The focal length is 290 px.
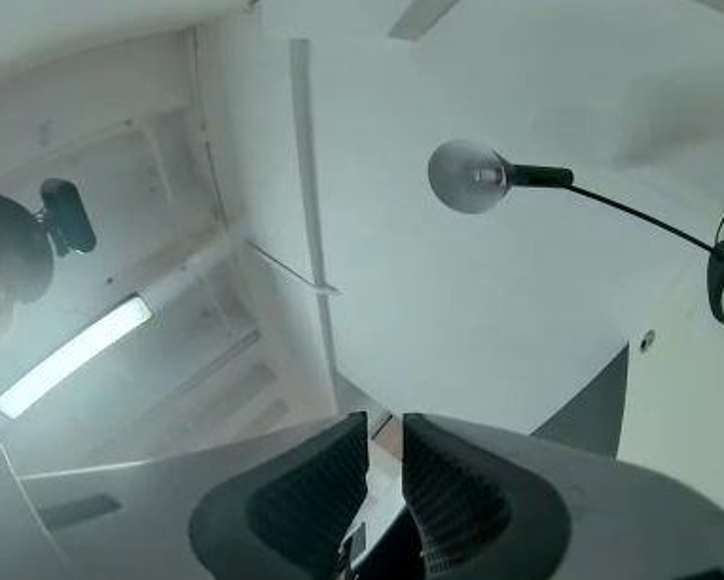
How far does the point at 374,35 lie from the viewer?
0.508 metres

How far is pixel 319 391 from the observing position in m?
2.650

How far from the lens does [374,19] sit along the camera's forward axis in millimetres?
485

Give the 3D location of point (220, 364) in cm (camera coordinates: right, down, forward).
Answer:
(-146.1, 78.1, 280.7)

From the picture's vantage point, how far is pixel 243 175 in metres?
1.409

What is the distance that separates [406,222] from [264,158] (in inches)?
29.48

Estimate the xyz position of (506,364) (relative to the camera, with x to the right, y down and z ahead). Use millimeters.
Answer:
(541, 290, 987)

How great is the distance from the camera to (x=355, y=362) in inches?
73.85

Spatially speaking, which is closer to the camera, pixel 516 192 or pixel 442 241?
pixel 516 192

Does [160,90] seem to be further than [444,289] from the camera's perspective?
Yes

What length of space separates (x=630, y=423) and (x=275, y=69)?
1.476 meters

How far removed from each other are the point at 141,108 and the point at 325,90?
1073 millimetres

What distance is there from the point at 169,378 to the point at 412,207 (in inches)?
105.11

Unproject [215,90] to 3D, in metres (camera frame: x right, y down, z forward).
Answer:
(-0.750, -0.972, 1.158)

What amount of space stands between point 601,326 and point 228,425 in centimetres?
399.7

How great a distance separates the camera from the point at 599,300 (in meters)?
0.625

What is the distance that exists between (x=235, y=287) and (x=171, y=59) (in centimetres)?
183.2

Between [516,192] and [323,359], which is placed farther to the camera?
[323,359]

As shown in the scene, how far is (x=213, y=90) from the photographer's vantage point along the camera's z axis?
46.13 inches

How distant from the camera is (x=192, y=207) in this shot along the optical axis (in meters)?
1.700

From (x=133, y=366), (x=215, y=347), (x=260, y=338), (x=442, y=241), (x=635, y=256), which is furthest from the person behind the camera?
(x=260, y=338)

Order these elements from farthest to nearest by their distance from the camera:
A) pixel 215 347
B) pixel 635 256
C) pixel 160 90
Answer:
pixel 215 347
pixel 160 90
pixel 635 256

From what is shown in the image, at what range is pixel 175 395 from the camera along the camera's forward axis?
98.90 inches
